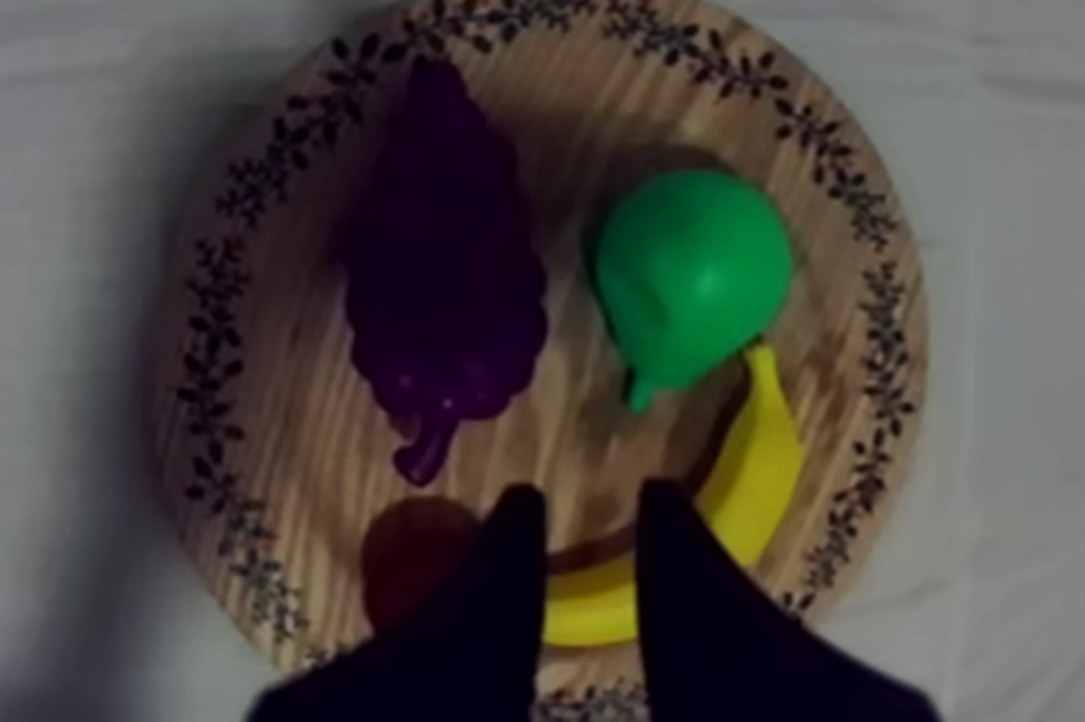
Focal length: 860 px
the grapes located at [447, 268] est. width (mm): 59
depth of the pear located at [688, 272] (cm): 26.2
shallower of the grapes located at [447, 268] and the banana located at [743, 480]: grapes
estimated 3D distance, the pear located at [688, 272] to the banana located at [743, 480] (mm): 94
